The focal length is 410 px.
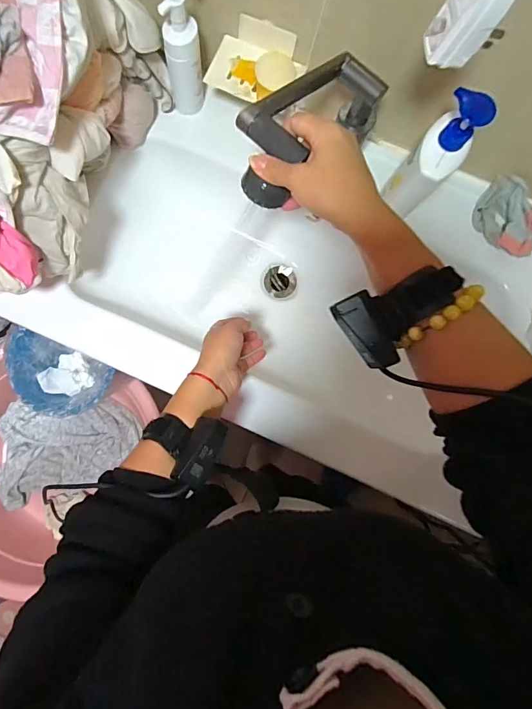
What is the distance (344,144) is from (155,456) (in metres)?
0.34

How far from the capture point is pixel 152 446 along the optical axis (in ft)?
1.37

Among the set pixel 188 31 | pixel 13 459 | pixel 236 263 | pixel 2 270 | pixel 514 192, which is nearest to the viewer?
pixel 2 270

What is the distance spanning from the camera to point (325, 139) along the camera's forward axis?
0.38 m

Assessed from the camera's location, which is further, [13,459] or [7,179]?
[13,459]

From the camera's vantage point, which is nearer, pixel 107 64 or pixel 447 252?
pixel 107 64

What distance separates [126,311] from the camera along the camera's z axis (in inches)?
26.30

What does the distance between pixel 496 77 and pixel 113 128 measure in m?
0.49

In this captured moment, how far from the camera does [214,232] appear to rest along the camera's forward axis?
0.70 metres

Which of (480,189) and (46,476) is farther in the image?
(46,476)

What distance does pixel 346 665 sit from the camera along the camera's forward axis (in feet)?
0.58

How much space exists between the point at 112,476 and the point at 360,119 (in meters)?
0.52

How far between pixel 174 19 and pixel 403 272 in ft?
1.37

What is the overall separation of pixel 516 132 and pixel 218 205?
1.361ft

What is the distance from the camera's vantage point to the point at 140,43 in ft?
1.66

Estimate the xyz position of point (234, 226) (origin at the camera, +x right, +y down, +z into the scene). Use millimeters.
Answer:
(-66, -222, 707)

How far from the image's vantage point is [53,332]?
555 millimetres

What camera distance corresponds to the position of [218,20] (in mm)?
538

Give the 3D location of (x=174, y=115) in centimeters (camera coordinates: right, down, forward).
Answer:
(-15.0, -37.3, 62.0)

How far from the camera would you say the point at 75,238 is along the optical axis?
0.51 metres

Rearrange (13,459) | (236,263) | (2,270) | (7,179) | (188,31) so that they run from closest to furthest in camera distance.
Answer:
(7,179) < (2,270) < (188,31) < (236,263) < (13,459)

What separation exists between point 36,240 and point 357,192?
385 millimetres

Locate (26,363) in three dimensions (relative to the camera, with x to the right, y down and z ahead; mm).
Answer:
(-413, 14, 639)
